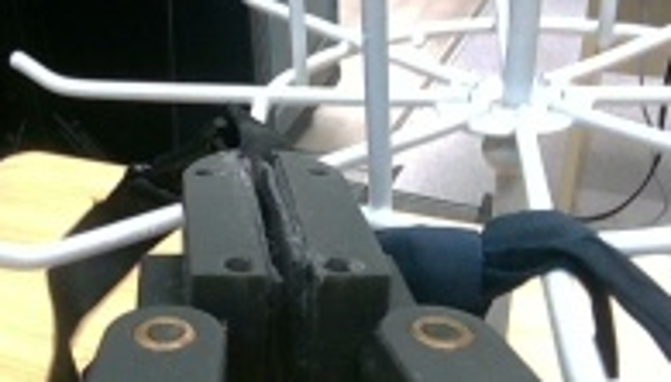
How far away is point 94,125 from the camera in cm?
142.0

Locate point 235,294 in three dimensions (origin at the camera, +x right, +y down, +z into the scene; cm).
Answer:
(-1.1, 1.1, 8.0)

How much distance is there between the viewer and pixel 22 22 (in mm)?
1289

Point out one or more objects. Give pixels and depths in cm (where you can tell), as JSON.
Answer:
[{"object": "band", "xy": [507, 249]}, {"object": "rack", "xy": [517, 94], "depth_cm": 14.8}]

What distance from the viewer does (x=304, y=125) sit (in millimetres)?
2003

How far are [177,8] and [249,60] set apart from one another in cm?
21.8

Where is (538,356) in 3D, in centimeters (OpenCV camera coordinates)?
(9.3, 7.8, 37.8)

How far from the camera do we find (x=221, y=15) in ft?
4.599

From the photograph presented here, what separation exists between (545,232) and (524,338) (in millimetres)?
291

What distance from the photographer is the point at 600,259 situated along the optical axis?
0.107 meters

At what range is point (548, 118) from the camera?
0.144 metres

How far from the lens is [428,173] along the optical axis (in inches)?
72.85

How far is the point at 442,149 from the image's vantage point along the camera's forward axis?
1.946 meters

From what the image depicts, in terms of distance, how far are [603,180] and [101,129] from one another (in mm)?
1115
